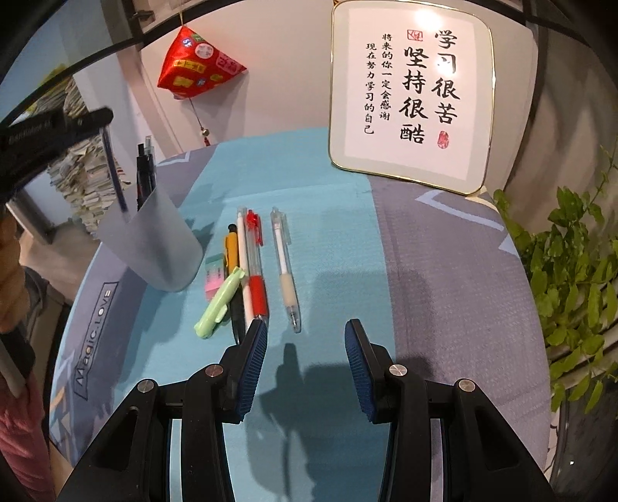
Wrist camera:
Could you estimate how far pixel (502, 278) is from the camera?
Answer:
0.166 m
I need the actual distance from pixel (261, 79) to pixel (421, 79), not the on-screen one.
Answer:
0.437 m
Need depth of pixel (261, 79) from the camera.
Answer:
0.448 m
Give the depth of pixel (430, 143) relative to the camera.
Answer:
0.216 m
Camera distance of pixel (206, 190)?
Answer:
0.309 m
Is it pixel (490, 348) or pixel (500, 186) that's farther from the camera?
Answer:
Pixel (500, 186)
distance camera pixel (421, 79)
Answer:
0.180 m
